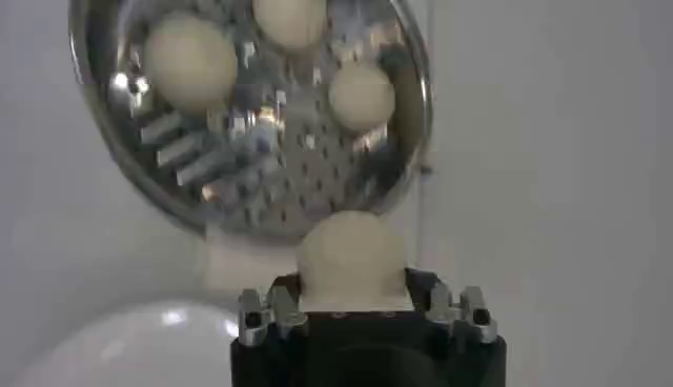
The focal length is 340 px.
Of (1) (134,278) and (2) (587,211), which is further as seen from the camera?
(2) (587,211)

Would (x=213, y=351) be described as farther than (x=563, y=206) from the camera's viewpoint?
No

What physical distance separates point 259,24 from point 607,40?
0.85 meters

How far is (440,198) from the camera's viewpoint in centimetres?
57.2

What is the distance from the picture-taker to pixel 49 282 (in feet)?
1.19

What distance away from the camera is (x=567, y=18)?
74.2cm

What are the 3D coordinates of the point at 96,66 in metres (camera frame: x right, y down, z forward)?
(-0.180, -0.097, 0.251)

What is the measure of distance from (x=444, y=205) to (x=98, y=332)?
502mm

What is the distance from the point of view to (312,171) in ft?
1.18

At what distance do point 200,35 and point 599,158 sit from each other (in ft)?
2.59

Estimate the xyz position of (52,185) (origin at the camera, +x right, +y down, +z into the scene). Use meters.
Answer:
(-0.319, -0.014, 0.376)

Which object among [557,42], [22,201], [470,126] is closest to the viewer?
[22,201]

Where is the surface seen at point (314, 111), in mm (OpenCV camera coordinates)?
(-26, -92, 366)

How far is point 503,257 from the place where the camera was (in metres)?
0.59

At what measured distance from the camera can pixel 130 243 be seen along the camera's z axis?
1.314ft

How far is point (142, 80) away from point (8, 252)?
0.24m

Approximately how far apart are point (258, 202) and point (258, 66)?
0.450 ft

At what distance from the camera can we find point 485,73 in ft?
2.06

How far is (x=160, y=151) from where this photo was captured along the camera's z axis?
29.6cm

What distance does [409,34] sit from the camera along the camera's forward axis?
34.9 cm

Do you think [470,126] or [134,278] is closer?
[134,278]

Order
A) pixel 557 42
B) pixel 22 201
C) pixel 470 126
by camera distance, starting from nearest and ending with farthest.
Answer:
pixel 22 201 → pixel 470 126 → pixel 557 42

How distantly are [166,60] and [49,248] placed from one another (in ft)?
0.85
